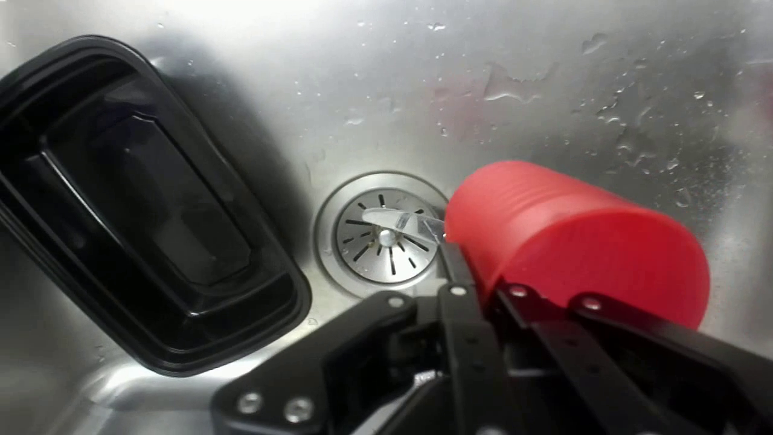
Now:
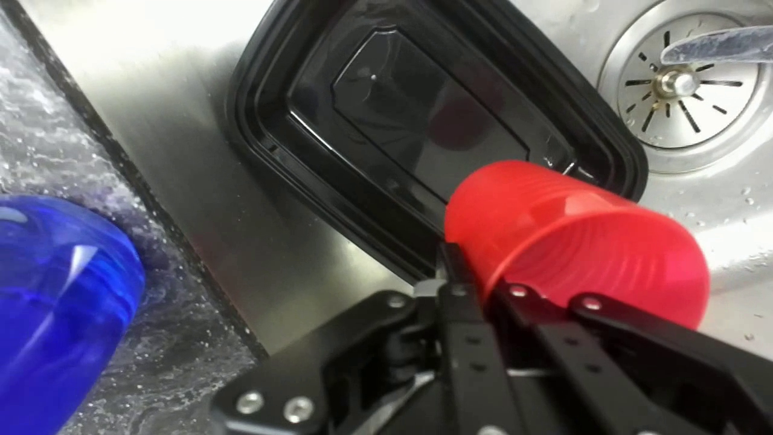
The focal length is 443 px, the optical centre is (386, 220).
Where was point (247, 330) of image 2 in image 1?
out of view
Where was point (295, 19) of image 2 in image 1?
[40, 89]
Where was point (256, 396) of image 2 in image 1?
on the gripper
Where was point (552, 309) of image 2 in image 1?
on the gripper
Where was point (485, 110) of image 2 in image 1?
[224, 208]
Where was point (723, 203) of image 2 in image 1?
hidden
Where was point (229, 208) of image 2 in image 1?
out of view
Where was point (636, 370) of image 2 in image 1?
on the gripper
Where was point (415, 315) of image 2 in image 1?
on the gripper
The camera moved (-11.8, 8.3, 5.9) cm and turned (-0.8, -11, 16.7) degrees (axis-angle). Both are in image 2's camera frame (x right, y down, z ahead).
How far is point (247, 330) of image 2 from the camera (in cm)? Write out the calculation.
Same point in image 1: out of view, so can't triangulate
Depth by eye ≈ 21.3 cm
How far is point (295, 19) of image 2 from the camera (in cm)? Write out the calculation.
Same point in image 1: (40, 89)
Lens distortion: small
Without the rotation = (40, 89) rotated by (0.8, 11, -16.7) degrees = (139, 180)
Parallax in y = 180 - 19 = 161 px
Pixels from centre = 180 - 220 = -40 px
Depth = (focal length · move down - pixels from centre · move ahead) / parallax = (443 · 8.3 - (-40) · 5.9) / 161 = (3676.9 - (-236)) / 161 = 3912.9 / 161 = 24.3 cm
